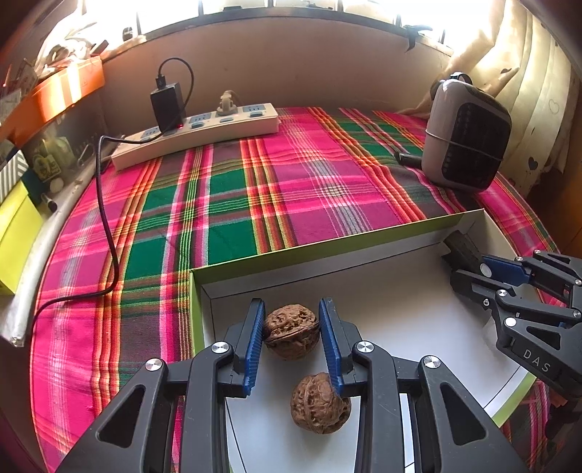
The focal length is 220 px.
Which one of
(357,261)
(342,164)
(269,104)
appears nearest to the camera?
(357,261)

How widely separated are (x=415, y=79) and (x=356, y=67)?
15.6cm

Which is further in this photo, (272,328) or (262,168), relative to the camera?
(262,168)

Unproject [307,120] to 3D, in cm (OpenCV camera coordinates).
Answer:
(2.6, -20.4, 31.8)

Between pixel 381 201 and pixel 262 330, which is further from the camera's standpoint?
pixel 381 201

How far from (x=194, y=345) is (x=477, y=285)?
0.579 feet

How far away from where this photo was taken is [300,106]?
0.409 m

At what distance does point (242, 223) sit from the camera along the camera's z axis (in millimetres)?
176

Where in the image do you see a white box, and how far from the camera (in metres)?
[400,291], 0.139 metres

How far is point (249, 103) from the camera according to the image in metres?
0.389

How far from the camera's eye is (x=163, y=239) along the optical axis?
167 millimetres

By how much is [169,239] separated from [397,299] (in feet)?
0.590

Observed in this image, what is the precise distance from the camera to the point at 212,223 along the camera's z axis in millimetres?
177

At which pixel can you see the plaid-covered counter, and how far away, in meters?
(255, 189), 0.202 meters

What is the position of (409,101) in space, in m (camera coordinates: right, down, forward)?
(0.288, -0.353, 0.402)

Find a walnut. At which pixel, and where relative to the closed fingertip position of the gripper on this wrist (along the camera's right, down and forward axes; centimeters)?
[291,331], offset (0.1, 0.5, -3.0)

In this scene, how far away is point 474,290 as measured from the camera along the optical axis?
114 mm

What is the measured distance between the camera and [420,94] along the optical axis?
0.382 m

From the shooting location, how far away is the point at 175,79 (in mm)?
313

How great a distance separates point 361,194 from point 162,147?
263 millimetres
